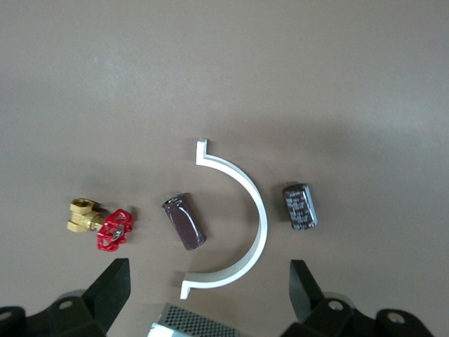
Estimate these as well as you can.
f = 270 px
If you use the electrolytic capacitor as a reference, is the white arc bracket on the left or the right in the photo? right
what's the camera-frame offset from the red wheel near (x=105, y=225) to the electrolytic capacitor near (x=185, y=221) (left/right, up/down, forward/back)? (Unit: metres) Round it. 0.09 to the right; 0.00 up; 0.02 forward
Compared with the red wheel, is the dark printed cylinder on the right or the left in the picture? right
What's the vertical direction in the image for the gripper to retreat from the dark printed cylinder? down
